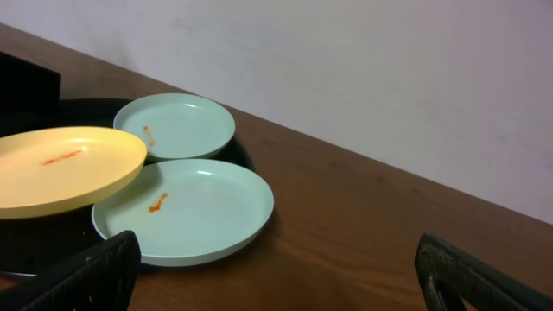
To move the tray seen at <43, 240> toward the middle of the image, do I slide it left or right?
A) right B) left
A) right
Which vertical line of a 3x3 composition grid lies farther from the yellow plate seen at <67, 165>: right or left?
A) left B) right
B) right
